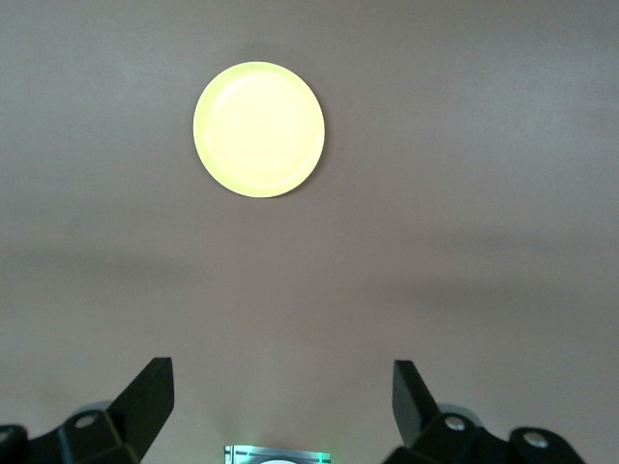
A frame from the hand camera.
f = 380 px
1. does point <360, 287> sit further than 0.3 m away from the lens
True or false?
true
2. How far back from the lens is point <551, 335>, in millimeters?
606 mm
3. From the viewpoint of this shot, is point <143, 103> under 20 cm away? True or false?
false
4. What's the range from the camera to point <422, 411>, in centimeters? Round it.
11 cm
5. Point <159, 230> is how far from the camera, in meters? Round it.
0.59 m
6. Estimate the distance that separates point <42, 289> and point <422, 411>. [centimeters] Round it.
70 cm
